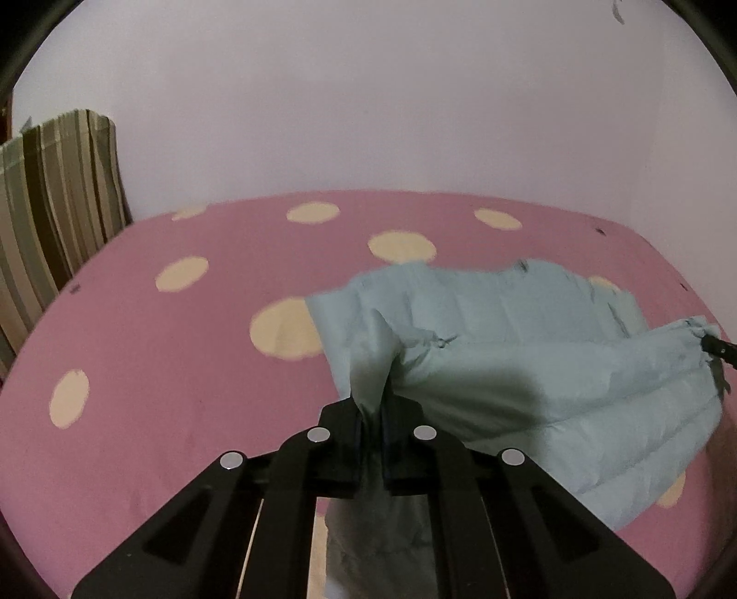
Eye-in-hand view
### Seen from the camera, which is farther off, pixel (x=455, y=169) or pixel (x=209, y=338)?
The more distant is pixel (x=455, y=169).

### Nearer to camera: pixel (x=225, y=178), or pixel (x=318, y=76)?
Pretty sure it's pixel (x=318, y=76).

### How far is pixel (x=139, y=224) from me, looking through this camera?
That's 60.6 cm.

